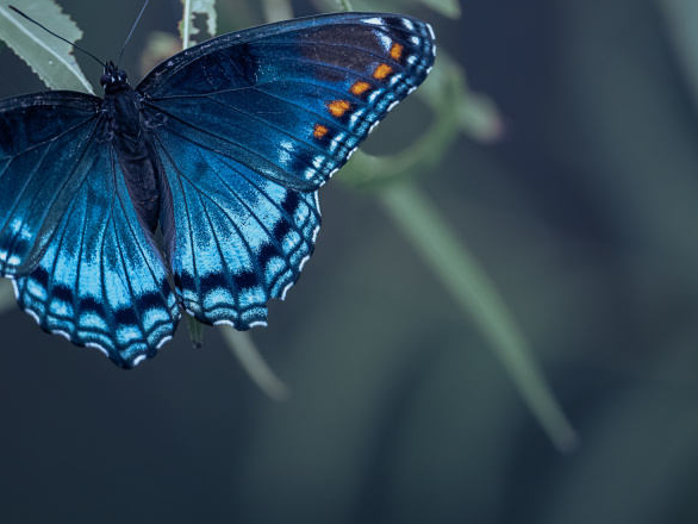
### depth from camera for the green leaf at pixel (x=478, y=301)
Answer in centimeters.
Approximately 14 cm.

